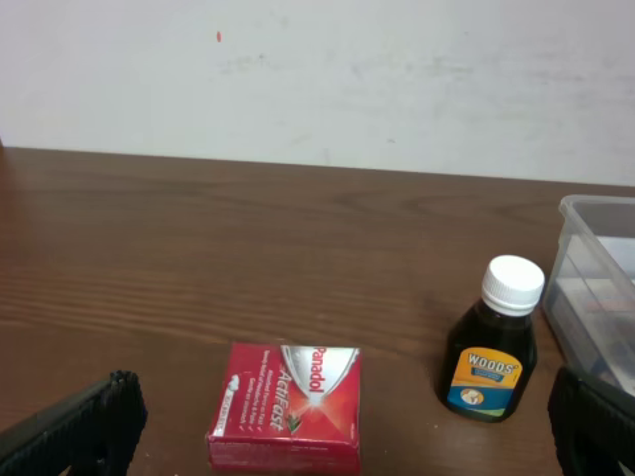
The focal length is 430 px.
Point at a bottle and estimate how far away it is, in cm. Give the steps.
Location: (490, 355)
Opposite edges: (452, 329), (535, 346)
Span in the image = √((535 − 452)² + (346 − 329)²) = 85 px
Physical span ≈ 4.8 cm
Distance from the camera = focal length × physical span ÷ span in the image = 430 × 4.8 ÷ 85 = 24.3 cm
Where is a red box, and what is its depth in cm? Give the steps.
Location: (285, 429)
Opposite edges: (219, 406), (357, 410)
Span in the image = √((357 − 219)² + (410 − 406)²) = 138 px
Physical span ≈ 8.0 cm
Distance from the camera = focal length × physical span ÷ span in the image = 430 × 8.0 ÷ 138 = 24.9 cm
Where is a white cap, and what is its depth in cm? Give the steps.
Location: (513, 279)
Opposite edges: (501, 314), (522, 258)
Span in the image = √((522 − 501)² + (314 − 258)²) = 60 px
Physical span ≈ 3.4 cm
Distance from the camera = focal length × physical span ÷ span in the image = 430 × 3.4 ÷ 60 = 24.4 cm
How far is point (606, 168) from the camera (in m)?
0.594
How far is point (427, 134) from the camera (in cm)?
58.9
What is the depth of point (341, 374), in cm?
26.9
